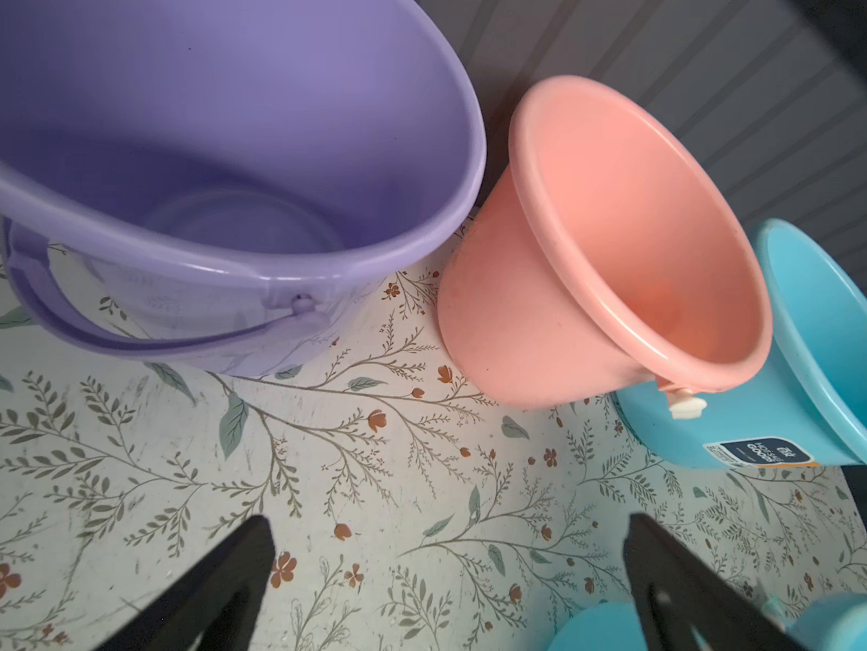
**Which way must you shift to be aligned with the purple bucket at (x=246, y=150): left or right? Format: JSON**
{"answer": "left"}

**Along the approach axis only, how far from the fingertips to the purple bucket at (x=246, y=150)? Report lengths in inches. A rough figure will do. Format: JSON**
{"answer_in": 9}

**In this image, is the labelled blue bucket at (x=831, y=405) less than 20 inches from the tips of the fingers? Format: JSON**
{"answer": true}

